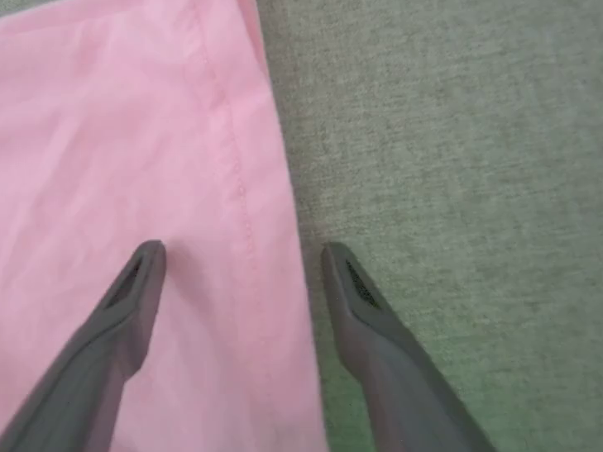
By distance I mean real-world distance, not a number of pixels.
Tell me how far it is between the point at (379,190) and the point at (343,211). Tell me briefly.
Just about 1.1 centimeters.
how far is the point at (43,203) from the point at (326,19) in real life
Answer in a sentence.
That's roughly 10.9 centimeters.
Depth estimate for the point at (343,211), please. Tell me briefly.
Roughly 11.9 centimeters.
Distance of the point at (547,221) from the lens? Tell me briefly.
Close to 11.3 centimeters.
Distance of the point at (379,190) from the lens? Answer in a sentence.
It's roughly 11.9 centimeters from the lens.
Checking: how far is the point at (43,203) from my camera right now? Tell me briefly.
About 11.9 centimeters.
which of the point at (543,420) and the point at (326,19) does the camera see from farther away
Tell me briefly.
Farther: the point at (326,19)
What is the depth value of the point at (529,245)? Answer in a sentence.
The camera is 11.2 centimeters from the point at (529,245).
